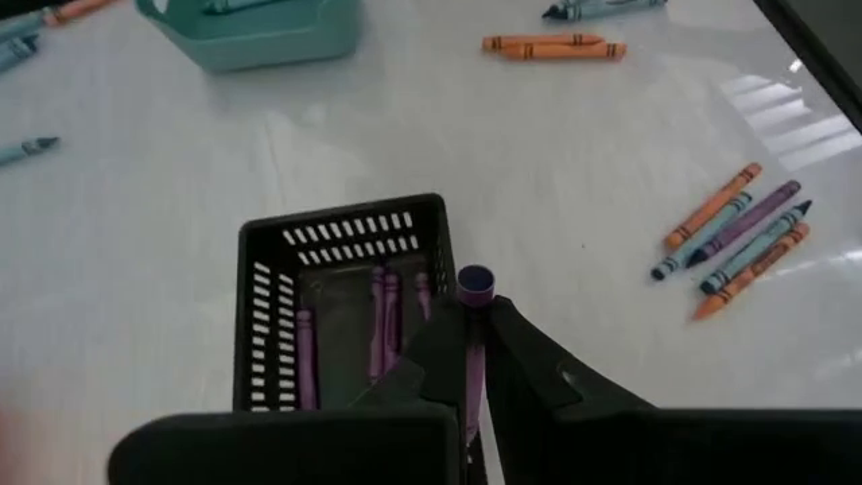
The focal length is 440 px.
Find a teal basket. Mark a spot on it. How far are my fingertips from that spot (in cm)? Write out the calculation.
Where the fingertips would meet: at (475, 321), depth ≈ 11.0 cm
Teal basket: at (291, 31), depth ≈ 31.4 cm
Forward = object depth - fingertip depth = 31.4 - 11.0 = 20.4 cm
Right of the fingertips ≈ -11.4 cm
Down from the fingertips ≈ -17.4 cm
Straight-line distance = sqrt(forward^2 + right^2 + down^2) = sqrt(20.4^2 + (-11.4)^2 + (-17.4)^2) = 29.1 cm
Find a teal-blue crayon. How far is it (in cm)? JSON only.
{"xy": [675, 262], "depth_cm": 26.4}
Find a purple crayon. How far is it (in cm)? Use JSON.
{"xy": [779, 196], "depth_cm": 27.8}
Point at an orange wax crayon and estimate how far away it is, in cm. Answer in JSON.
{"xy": [732, 189], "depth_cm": 28.1}
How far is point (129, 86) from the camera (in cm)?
36.3
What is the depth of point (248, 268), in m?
0.231
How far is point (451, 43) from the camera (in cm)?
35.2
